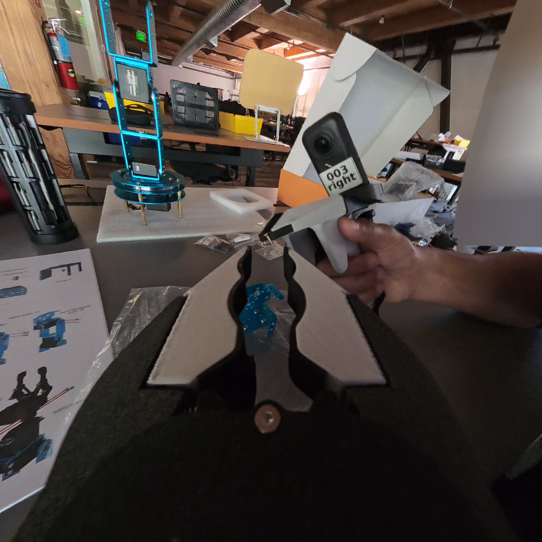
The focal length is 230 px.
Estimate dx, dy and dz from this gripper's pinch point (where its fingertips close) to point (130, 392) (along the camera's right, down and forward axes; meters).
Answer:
(-0.037, 0.046, -0.093)

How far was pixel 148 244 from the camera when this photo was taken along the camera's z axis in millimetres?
371

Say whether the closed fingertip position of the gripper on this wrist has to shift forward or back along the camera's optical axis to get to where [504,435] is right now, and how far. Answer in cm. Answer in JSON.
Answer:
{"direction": "forward", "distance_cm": 5.3}

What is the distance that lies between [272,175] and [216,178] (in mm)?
2295

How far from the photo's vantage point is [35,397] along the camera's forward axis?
0.567 ft

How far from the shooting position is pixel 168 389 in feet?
0.201

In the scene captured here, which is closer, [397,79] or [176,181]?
[176,181]

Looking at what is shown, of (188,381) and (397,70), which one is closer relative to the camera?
(188,381)

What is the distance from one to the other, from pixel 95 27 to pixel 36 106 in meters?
5.278

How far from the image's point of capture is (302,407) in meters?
0.198

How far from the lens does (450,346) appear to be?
0.286 meters

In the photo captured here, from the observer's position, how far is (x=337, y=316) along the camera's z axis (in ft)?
0.275

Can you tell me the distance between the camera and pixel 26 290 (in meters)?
0.255

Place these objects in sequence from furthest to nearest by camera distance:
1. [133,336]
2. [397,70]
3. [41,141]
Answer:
[397,70], [41,141], [133,336]

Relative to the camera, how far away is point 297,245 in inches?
7.54

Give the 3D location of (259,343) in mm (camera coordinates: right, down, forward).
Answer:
(-13, 78, 246)

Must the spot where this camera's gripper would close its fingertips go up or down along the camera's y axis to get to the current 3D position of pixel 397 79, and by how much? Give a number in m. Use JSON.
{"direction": "up", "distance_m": 0.448}

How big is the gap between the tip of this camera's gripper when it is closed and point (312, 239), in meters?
0.071

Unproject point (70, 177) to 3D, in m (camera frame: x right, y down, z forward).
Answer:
(-1.804, -0.843, 2.048)

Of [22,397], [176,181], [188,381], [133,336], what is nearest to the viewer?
[188,381]

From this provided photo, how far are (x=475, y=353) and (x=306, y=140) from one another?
0.328m

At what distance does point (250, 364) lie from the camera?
0.224 meters

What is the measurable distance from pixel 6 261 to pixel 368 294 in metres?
0.436

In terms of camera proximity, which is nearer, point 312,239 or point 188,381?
point 188,381

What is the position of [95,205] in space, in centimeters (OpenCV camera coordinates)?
(-35.4, -13.1, 45.9)

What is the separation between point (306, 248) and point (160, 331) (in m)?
0.148

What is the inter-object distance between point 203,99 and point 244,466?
173.2 cm
